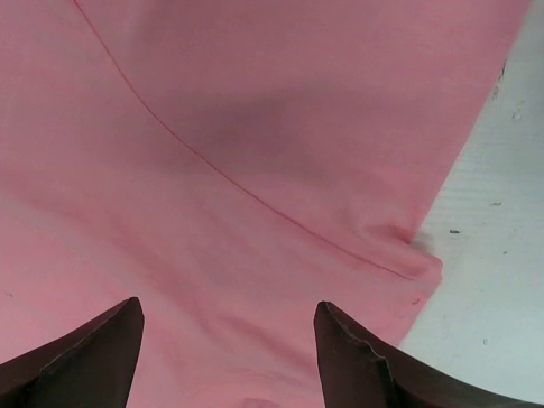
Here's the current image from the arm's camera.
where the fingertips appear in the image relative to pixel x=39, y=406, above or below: above
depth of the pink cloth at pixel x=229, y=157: 8.0 in
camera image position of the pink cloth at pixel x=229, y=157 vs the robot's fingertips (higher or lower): higher
